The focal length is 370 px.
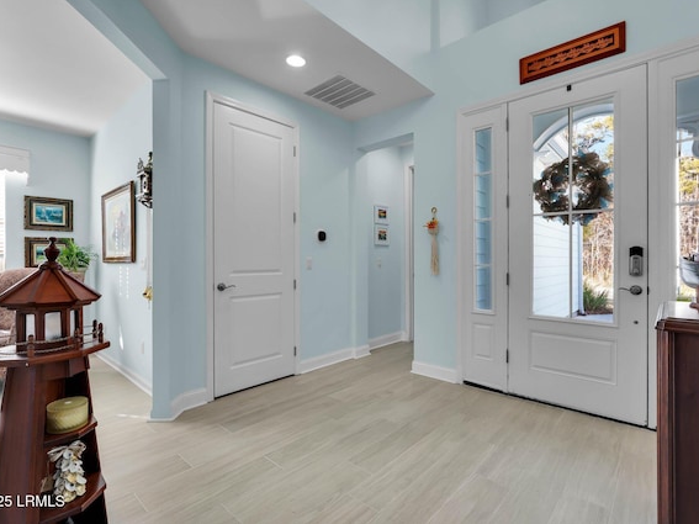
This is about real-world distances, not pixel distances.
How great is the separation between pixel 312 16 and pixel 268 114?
110 centimetres

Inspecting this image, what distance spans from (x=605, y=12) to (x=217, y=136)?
292 cm

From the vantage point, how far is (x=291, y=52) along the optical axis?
2.73m

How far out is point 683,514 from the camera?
0.81 metres

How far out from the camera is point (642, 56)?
233 cm

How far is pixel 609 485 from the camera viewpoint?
1.78 metres

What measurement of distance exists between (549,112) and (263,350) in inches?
118

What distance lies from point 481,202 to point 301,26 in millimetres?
1882

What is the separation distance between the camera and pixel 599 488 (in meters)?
1.76

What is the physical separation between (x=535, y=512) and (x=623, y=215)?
1.92 meters

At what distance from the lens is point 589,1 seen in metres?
2.53

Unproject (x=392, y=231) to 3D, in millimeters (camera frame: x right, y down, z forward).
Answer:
(567, -400, 4828)

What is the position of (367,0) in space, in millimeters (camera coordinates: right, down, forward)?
(135, -1876, 2666)

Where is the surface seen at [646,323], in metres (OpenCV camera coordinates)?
(1.92, 0.40, 2.33)

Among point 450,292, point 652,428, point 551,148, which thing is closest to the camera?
point 652,428

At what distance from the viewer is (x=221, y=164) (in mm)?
2996

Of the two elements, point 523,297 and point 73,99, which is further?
point 73,99

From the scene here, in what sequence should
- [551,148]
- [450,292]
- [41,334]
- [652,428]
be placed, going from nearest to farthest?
[41,334] < [652,428] < [551,148] < [450,292]

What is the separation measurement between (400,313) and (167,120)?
3.50m

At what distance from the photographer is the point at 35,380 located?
1.27 meters

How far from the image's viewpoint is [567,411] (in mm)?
2620

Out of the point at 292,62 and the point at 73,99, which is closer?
the point at 292,62
